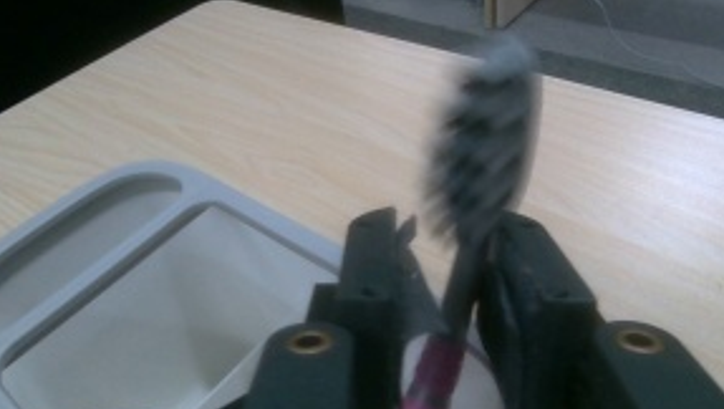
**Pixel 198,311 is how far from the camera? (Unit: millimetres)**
About 199 millimetres.

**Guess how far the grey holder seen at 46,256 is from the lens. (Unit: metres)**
About 0.168 metres.

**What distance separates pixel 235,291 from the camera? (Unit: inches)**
About 7.9 inches.

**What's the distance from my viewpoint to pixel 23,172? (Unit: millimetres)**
About 389 millimetres.

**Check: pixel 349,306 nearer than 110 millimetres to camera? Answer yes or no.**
Yes.

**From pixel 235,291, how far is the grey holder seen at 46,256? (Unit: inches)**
About 2.4 inches.

